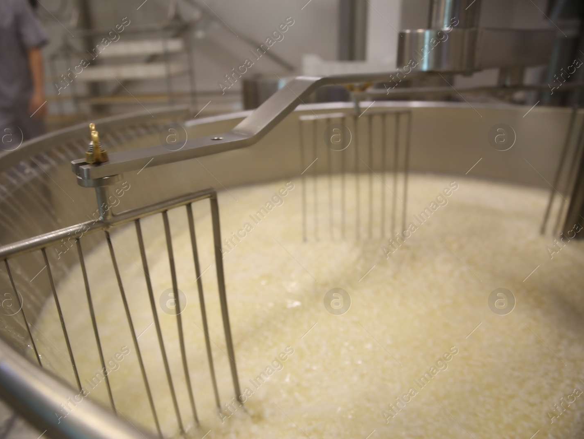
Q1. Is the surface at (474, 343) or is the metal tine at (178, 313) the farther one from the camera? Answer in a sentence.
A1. The farther one is the surface at (474, 343).

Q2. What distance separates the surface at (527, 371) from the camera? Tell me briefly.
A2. Estimated at 0.702 meters.

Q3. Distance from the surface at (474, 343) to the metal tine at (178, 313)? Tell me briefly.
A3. roughly 0.472 meters

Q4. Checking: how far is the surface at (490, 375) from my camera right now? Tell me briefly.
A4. Maybe 0.700 meters.

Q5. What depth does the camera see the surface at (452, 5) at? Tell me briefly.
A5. Estimated at 0.755 meters.

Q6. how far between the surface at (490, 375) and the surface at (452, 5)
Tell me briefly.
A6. Looks like 0.540 meters.

